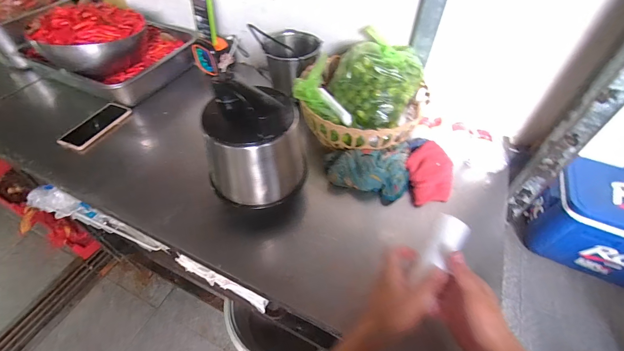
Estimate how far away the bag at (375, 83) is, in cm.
67.7
